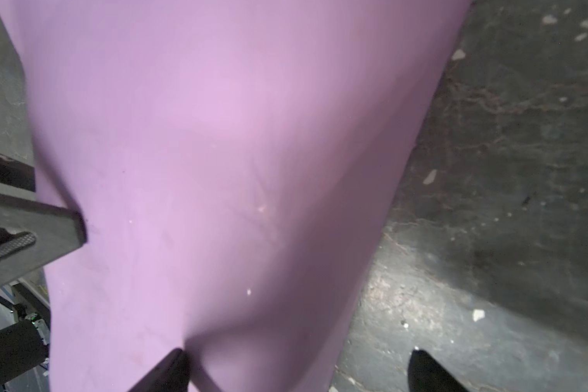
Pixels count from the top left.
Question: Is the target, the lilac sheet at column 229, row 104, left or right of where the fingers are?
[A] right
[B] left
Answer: [B] left

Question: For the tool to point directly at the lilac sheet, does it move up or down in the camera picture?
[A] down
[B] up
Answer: [B] up

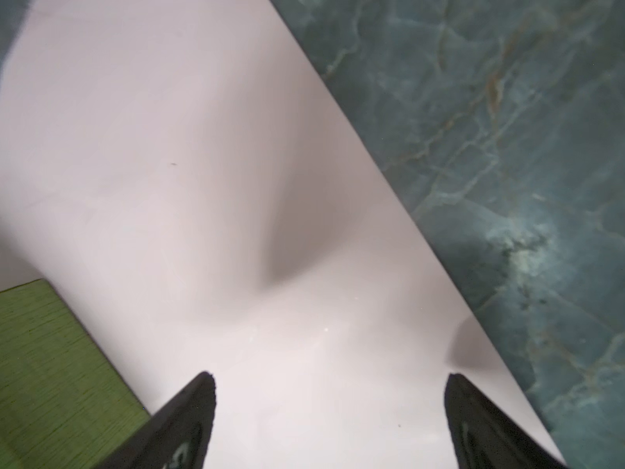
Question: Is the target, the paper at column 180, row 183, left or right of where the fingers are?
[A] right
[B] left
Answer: [B] left

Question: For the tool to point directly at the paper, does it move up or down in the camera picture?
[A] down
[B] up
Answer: [B] up

